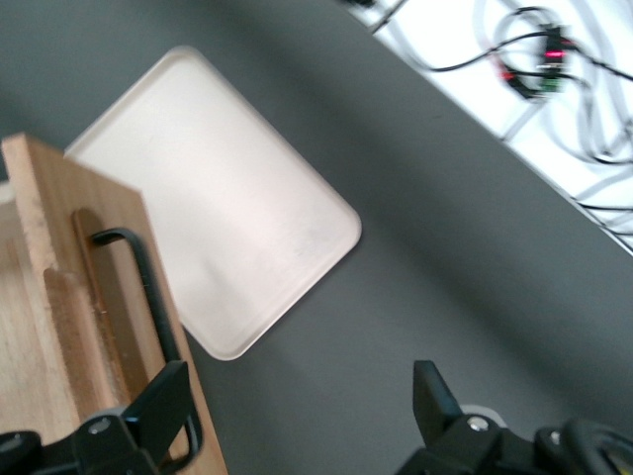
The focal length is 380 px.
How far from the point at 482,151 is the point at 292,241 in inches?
11.34

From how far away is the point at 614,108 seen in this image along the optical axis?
51.3 cm

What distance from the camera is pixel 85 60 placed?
56.1 centimetres

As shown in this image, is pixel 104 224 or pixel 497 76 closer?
pixel 104 224

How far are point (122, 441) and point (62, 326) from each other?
123 mm

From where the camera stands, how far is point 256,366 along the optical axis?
51.5cm

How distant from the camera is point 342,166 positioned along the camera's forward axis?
0.531 metres

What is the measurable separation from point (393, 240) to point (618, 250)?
0.974ft

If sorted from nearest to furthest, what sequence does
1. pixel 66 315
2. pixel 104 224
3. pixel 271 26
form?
pixel 66 315
pixel 104 224
pixel 271 26

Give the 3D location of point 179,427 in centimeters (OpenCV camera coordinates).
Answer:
(-4.9, 6.6, 13.1)

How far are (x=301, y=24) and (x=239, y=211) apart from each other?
0.285m

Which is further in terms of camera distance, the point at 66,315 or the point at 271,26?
the point at 271,26

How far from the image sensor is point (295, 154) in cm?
53.6

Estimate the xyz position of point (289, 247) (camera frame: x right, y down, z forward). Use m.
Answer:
(-0.044, 0.013, 0.526)

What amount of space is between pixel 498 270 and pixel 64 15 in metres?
0.730

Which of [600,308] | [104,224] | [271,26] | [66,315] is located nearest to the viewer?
[66,315]

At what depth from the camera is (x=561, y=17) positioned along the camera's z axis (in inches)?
20.70

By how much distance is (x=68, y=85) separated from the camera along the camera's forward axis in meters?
0.559

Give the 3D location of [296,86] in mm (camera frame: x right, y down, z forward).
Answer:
(-35, -216, 541)

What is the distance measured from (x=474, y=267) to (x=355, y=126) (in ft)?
0.827

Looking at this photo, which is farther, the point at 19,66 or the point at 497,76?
the point at 19,66

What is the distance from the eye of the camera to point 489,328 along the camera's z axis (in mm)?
500

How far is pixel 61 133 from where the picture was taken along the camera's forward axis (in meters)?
0.554
